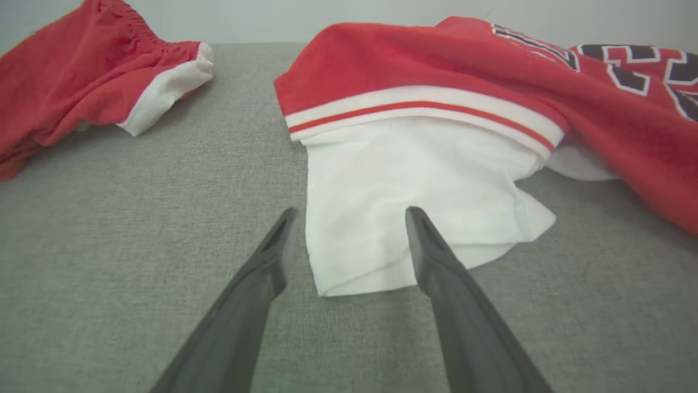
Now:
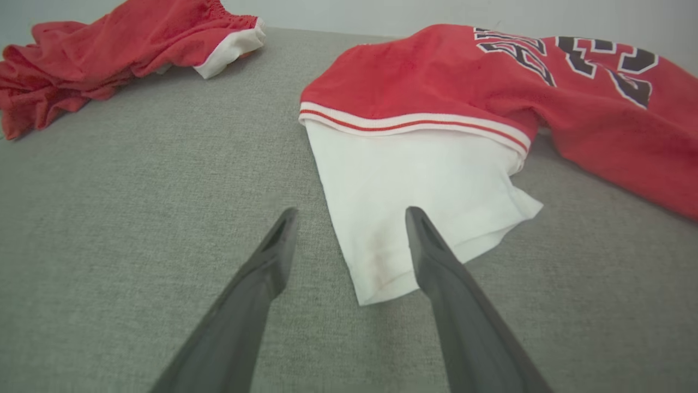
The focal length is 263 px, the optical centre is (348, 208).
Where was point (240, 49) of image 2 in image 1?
[175, 92]
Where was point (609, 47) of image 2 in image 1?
[651, 54]
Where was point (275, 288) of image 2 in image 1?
on the gripper
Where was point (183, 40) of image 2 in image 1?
[94, 92]
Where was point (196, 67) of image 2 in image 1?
[120, 124]
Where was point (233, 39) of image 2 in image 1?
[163, 82]
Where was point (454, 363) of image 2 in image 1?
on the gripper
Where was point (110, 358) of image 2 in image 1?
out of view
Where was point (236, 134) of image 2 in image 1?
[171, 227]
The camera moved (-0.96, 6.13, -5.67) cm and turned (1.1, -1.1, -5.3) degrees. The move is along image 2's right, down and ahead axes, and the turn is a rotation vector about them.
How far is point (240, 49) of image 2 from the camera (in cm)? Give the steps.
In image 1: (175, 92)
Lens distortion: small
Corrected for the turn = (175, 92) rotated by (-1.1, 1.1, 5.3) degrees = (195, 84)
Parallax in x = 195 - 240 = -45 px
Pixels from centre = 195 - 348 = -153 px
Depth = (focal length * move right - pixels from centre * move ahead) / parallax = (263 * (-0.96) - (-153) * (-5.67)) / (-45) = (-252.48 - 867.51) / (-45) = -1119.99 / (-45) = 24.9 cm
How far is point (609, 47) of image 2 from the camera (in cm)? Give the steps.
In image 1: (651, 54)
Lens distortion: too large to triangulate
Depth by eye: about 22.6 cm
